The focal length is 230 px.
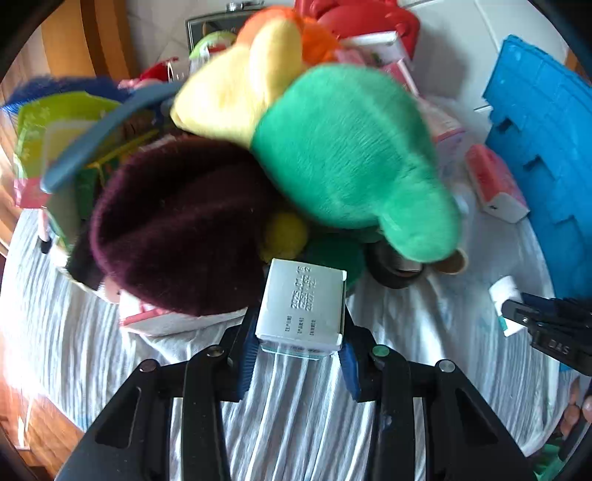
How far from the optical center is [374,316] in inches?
4.96

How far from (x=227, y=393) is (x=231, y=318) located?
0.068 meters

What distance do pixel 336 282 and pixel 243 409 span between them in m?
0.084

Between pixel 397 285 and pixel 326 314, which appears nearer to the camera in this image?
pixel 326 314

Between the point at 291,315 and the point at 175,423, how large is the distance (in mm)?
101

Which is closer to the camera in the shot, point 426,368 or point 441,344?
point 426,368

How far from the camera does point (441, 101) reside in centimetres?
32.5

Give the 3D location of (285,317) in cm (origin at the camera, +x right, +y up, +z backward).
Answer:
(-0.4, -2.5, -8.3)

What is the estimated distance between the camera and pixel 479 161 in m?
0.202

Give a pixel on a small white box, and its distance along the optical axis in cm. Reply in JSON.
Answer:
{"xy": [302, 303], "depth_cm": 8.7}

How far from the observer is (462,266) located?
14.2 centimetres

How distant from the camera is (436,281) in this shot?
0.138 m

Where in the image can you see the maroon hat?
[177, 226]

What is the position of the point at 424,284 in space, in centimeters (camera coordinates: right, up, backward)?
(8.8, -2.3, -13.6)

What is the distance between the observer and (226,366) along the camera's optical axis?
6.9 cm

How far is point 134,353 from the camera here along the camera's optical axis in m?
0.106

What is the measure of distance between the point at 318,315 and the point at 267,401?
0.063 m

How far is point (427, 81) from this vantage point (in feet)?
1.288

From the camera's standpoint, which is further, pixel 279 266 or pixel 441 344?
pixel 441 344
